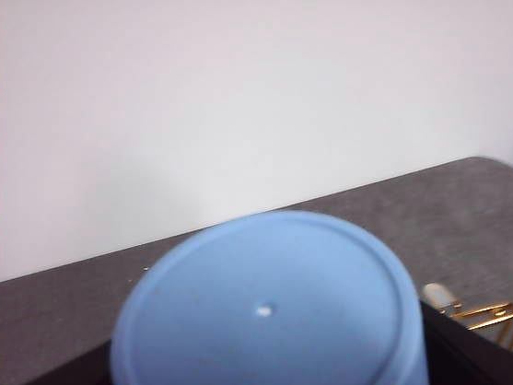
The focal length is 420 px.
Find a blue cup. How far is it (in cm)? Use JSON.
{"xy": [273, 329], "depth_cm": 7.1}
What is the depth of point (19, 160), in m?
0.50
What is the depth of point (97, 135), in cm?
52.6
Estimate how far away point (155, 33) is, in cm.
49.8
